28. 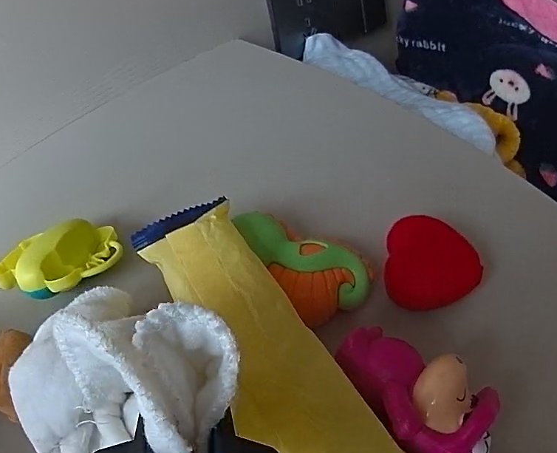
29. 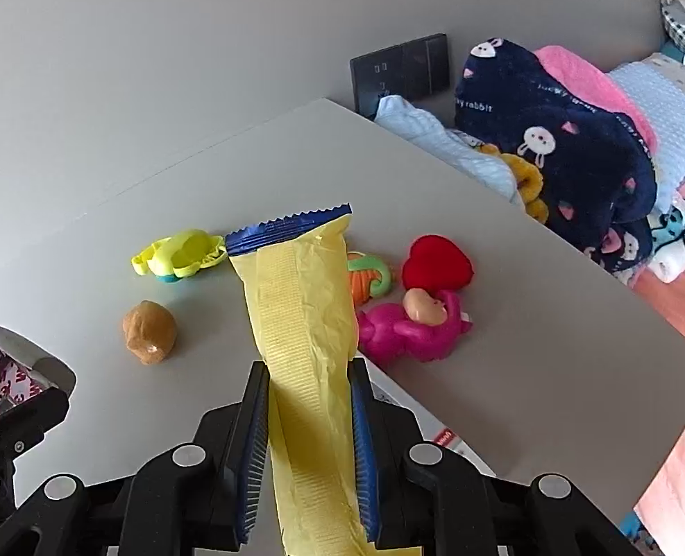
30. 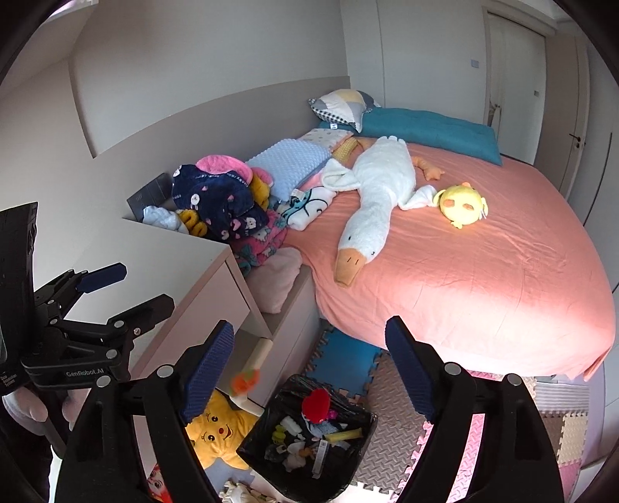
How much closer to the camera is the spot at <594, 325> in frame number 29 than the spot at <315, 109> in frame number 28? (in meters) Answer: 0.064 metres
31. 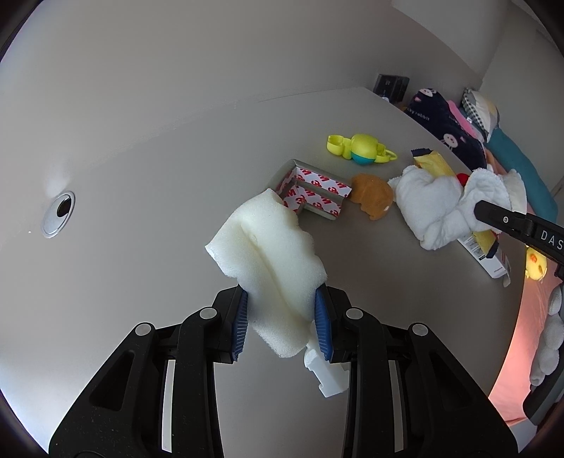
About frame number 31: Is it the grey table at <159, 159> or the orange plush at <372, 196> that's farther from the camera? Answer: the grey table
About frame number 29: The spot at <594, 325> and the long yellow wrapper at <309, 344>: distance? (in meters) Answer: 0.220 metres
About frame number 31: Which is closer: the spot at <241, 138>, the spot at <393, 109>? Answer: the spot at <241, 138>
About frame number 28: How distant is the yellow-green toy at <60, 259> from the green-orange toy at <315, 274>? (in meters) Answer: 0.124 metres
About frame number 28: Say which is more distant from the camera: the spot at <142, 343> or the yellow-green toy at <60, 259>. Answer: the yellow-green toy at <60, 259>
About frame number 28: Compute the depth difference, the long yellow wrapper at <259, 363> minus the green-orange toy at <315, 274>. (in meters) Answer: -0.046 metres
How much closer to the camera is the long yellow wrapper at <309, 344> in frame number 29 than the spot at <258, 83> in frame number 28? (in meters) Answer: 0.224 metres
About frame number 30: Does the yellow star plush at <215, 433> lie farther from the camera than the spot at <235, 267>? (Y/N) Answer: Y
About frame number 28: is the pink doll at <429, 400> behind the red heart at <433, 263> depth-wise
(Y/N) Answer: N
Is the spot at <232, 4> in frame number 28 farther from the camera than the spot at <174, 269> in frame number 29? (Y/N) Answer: Y
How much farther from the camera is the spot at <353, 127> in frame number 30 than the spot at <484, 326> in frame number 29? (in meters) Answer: 1.213 metres
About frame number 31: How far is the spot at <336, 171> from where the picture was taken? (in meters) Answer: 0.221 metres
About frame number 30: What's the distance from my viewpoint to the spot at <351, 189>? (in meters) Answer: 0.914 metres
